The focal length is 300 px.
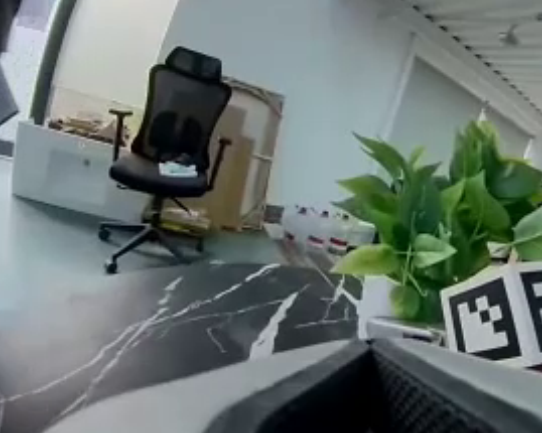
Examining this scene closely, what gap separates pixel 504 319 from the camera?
14.8cm

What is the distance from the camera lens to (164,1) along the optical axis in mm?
2437

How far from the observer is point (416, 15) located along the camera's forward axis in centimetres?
265.3

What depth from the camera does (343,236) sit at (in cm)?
334.0

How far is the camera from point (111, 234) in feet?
6.651

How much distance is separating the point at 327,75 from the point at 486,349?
3000 mm

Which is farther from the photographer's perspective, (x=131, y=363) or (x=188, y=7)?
(x=188, y=7)

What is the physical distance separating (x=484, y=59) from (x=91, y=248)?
14.856ft

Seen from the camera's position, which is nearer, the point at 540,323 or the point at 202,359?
the point at 540,323

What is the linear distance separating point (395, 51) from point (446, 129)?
134.2cm

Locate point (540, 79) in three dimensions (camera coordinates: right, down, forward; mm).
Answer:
(3280, -1772, 2593)

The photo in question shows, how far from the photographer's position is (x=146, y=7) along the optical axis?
2.421 m

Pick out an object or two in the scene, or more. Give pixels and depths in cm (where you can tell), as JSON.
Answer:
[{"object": "office chair", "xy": [174, 160], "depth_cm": 181.6}, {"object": "white pot", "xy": [381, 305]}]

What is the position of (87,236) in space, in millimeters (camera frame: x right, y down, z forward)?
(-1149, 131, 1905)

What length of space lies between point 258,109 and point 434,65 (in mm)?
2269

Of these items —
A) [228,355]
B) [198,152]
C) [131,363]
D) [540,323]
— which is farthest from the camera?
[198,152]

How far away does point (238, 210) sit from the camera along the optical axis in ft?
8.843

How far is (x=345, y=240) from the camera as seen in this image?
3.364 metres
